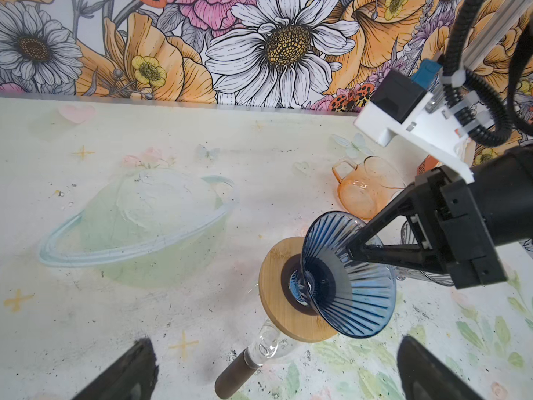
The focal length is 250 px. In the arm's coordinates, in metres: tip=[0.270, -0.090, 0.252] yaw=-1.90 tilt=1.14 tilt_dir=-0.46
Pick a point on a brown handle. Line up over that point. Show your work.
Brown handle: pixel (233, 375)
Going straight down, the gripper lands at: (221, 393)
Error right in the image ≈ 0.007 m
Error up in the image ≈ 0.012 m
Image right, in the arm's axes = (cos(yaw), sin(yaw)) = (cos(-1.90), sin(-1.90)) = (-0.323, -0.946)
Image up, in the arm's axes = (-sin(yaw), cos(yaw)) = (0.946, -0.323)
Move = error right × image right + error up × image up = 0.007 × (-0.323, -0.946) + 0.012 × (0.946, -0.323) = (0.009, -0.010) m
New position = tip + move = (0.270, -0.090) + (0.009, -0.010) = (0.279, -0.100) m
Distance to move = √(0.009² + (-0.010)²) = 0.013 m
Lined up already (within 0.02 m)? 0.013 < 0.02, so yes
